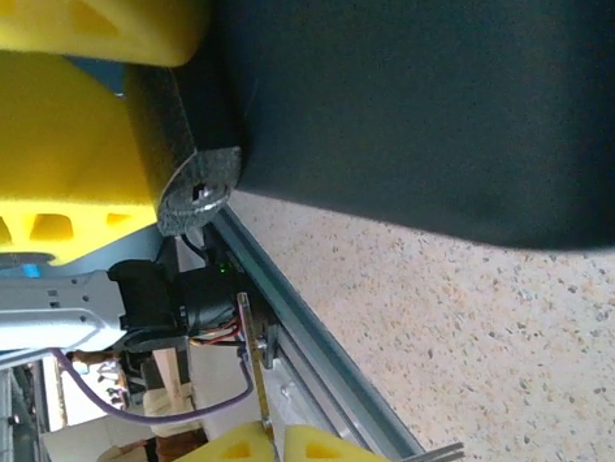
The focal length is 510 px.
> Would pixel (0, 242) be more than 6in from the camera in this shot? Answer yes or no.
No
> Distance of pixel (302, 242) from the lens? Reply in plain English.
Pixel (302, 242) lies at roughly 0.380m from the camera.
